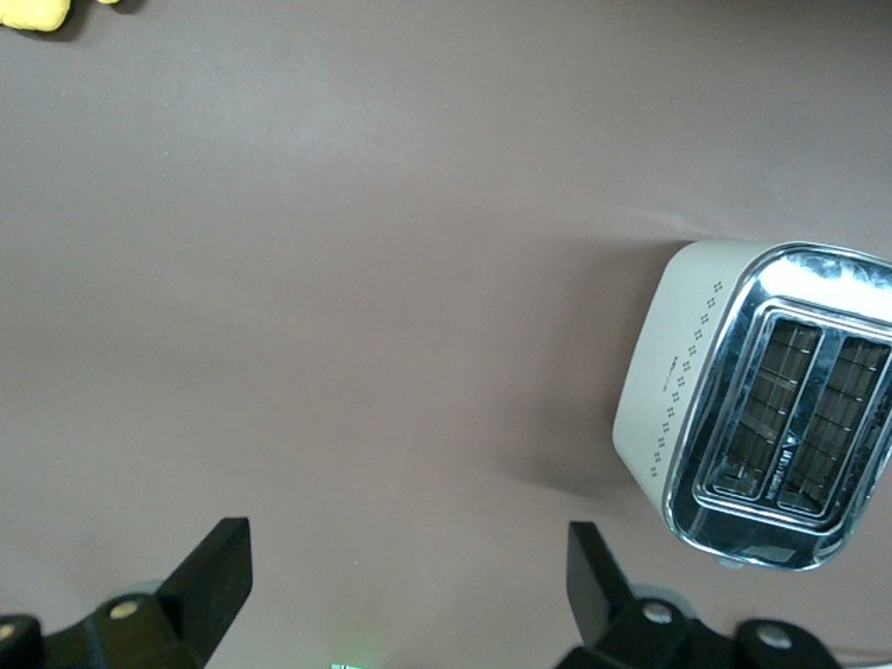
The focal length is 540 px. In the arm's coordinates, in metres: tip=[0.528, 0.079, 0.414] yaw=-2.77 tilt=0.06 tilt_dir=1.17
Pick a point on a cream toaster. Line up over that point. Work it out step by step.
Cream toaster: pixel (760, 404)
Spot straight below the gripper: (452, 329)
Offset right in the image: about 0.249 m
Offset up in the image: about -0.041 m
Image right, in the arm's axes = (cos(yaw), sin(yaw)) = (cos(-2.77), sin(-2.77)) = (-0.932, -0.363)
Image up, in the arm's axes = (-sin(yaw), cos(yaw)) = (0.363, -0.932)
Move = offset right * image right + offset up * image up = 0.249 * (-0.932, -0.363) + (-0.041) * (0.363, -0.932) = (-0.247, -0.052) m
Target = tip + move = (0.528, 0.079) + (-0.247, -0.052) = (0.281, 0.027) m
Distance to move = sqrt((-0.247)^2 + (-0.052)^2) = 0.252 m
Already lined up (within 0.02 m)? 0.252 >= 0.02, so no
